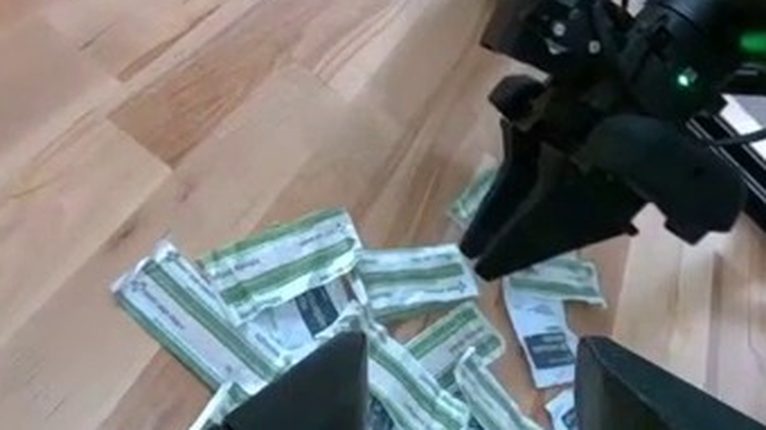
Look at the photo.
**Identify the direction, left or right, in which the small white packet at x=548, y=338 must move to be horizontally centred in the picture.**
left

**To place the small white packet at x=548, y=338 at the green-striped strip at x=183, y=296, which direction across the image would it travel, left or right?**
left

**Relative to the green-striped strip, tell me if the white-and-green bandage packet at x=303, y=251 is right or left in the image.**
right

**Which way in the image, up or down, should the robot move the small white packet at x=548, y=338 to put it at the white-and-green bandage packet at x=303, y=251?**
up

